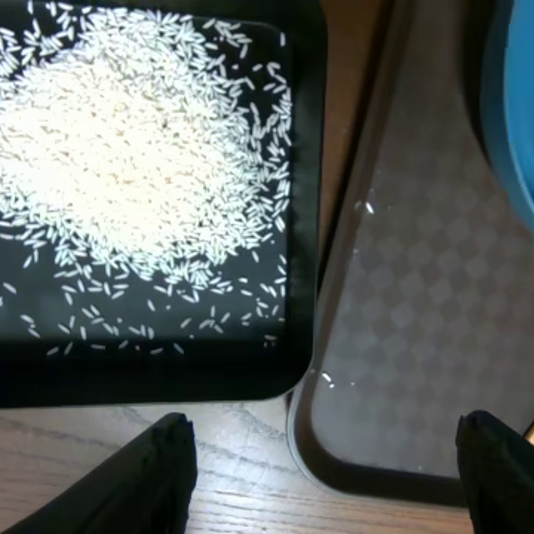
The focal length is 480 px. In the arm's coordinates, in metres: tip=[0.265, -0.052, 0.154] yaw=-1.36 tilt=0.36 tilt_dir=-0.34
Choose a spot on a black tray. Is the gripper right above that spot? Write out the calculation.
Black tray: pixel (67, 370)
Spot straight below the gripper: (260, 286)
Error right in the picture ≈ -0.096 m
Error up in the picture ≈ -0.039 m
Picture right, in the arm's axes = (cos(yaw), sin(yaw)) = (cos(-1.36), sin(-1.36)) = (0.209, -0.978)
Picture up, in the arm's axes = (-sin(yaw), cos(yaw)) = (0.978, 0.209)
Move = error right * picture right + error up * picture up = -0.096 * (0.209, -0.978) + (-0.039) * (0.978, 0.209) = (-0.058, 0.086) m
Goal = tip + move = (0.265, -0.052) + (-0.058, 0.086) = (0.207, 0.034) m
Distance to move = sqrt((-0.058)^2 + 0.086^2) = 0.104 m
Lined up (within 0.02 m)? 0.104 >= 0.02, so no
